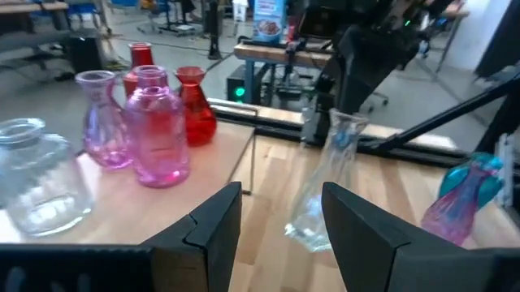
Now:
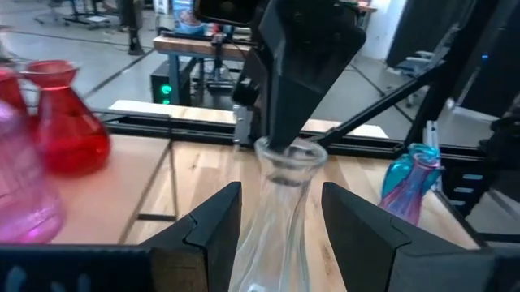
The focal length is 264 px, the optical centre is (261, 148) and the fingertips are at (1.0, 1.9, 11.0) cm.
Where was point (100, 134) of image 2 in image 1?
[211, 120]
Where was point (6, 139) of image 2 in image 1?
[172, 114]
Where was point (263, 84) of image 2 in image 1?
[337, 79]
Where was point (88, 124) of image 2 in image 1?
[205, 112]
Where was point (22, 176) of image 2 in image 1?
[176, 139]
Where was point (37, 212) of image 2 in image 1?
[179, 162]
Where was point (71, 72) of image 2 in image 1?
[202, 75]
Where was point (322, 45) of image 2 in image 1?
[380, 55]
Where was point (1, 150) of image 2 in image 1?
[170, 121]
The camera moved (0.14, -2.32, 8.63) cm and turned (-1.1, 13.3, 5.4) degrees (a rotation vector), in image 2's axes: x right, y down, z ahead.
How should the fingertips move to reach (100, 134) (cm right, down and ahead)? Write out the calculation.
In image 1: (211, 120)
Lens distortion: small
Without the rotation = (211, 120) rotated by (1.1, -13.3, -5.4) degrees = (140, 121)
Parallax in x = 140 − 100 = 40 px
Pixels from centre = 140 − 261 = -121 px
Depth = (focal length × move right − pixels from centre × move ahead) / parallax = (264 × 0.14 − (-121) × 8.63) / 40 = (36.96 − (-1044.23)) / 40 = 1081.19 / 40 = 27.0 cm
Right of the camera ≈ -16.7 cm
Down from the camera ≈ -1.5 cm
From the fingertips = (right, down, depth) − fingertips = (-16.7, -1.5, 27.0) − (1.0, 1.9, 11.0) = (-17.7, -3.4, 16.0) cm
Would the fingertips close on that exact spot? no
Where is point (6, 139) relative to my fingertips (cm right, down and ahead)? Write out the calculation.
In image 1: (172, 114)
Lens distortion: small
Without the rotation = (172, 114) rotated by (1.1, -13.3, -5.4) degrees = (93, 117)
Parallax in x = 93 − 6 = 87 px
Pixels from centre = 93 − 261 = -168 px
Depth = (focal length × move right − pixels from centre × move ahead) / parallax = (264 × 0.14 − (-168) × 8.63) / 87 = (36.96 − (-1449.84)) / 87 = 1486.8 / 87 = 17.1 cm
Right of the camera ≈ -16.8 cm
Down from the camera ≈ -0.6 cm
From the fingertips = (right, down, depth) − fingertips = (-16.8, -0.6, 17.1) − (1.0, 1.9, 11.0) = (-17.8, -2.5, 6.1) cm
Would the fingertips close on that exact spot? no
